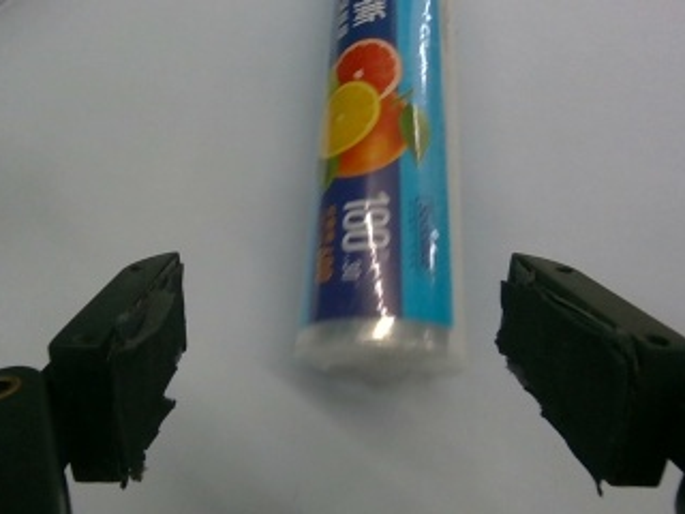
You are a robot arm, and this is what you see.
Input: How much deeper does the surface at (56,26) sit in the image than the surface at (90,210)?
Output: 1.8 in
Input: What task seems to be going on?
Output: The open gripper seems to be lined up to pick up a plastic-wrapped roll.
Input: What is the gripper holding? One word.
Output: Nothing
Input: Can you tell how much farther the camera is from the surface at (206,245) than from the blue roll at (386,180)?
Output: 1.9 in
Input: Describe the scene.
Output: A blue roll in clear plastic wrapping lies on a plain, pale surface, with citrus fruit pictured on its label. Two black gripper fingers with ragged inner pads are open on either side of the view. The image is slightly blurry.
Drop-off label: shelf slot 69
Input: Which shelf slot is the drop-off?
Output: The drop-off is shelf slot 69.
